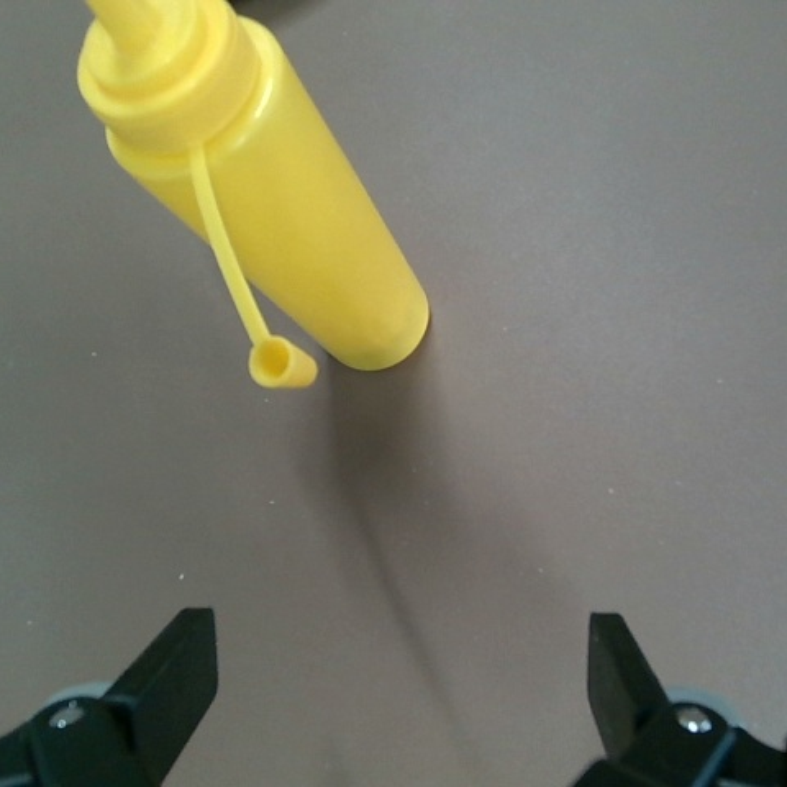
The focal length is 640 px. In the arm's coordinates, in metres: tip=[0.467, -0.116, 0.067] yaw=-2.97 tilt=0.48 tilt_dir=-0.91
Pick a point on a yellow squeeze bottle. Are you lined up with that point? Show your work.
Yellow squeeze bottle: pixel (200, 99)
Spot straight below the gripper: (467, 616)
Gap right in the image ≈ -0.021 m
Gap up in the image ≈ 0.104 m
Image right, in the arm's axes = (cos(yaw), sin(yaw)) = (cos(-2.97), sin(-2.97)) = (-0.985, -0.171)
Image up, in the arm's axes = (-sin(yaw), cos(yaw)) = (0.171, -0.985)
Move = gap right × image right + gap up × image up = -0.021 × (-0.985, -0.171) + 0.104 × (0.171, -0.985) = (0.038, -0.099) m
New position = tip + move = (0.467, -0.116) + (0.038, -0.099) = (0.505, -0.215) m
Length of the move = √(0.038² + (-0.099)²) = 0.106 m
Lined up (within 0.02 m)? 0.106 ≥ 0.02, so no
